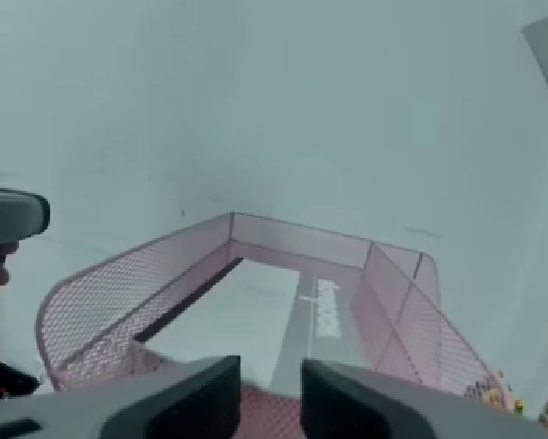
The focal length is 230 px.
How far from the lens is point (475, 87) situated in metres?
0.340

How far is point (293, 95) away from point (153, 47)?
0.278 meters

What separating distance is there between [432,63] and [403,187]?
0.240 metres

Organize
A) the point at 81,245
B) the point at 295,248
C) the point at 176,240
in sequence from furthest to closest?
the point at 81,245 → the point at 295,248 → the point at 176,240

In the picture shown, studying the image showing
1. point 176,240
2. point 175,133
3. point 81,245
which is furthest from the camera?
point 81,245

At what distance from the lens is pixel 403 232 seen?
398mm

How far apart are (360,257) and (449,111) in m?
0.321

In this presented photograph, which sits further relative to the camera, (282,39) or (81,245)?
(81,245)

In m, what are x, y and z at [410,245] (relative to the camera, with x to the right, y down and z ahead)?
(0.255, 0.044, 0.400)

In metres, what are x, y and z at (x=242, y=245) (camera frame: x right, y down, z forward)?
(-0.048, 0.038, 0.352)

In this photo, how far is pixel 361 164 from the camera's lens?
15.11 inches

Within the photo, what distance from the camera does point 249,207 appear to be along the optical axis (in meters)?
0.407

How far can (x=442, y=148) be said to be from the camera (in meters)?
0.367

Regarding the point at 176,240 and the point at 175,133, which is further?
the point at 175,133

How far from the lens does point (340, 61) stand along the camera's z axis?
14.01 inches

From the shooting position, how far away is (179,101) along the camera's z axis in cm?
38.3

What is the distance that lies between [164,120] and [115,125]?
0.106 meters

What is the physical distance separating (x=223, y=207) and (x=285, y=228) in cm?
12.8

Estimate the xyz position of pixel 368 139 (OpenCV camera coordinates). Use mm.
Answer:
(157, -138, 376)

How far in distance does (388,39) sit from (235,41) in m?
0.262

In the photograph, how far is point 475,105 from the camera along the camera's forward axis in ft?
1.136

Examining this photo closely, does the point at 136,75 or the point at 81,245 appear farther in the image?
the point at 81,245

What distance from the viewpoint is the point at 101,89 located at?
38.3cm
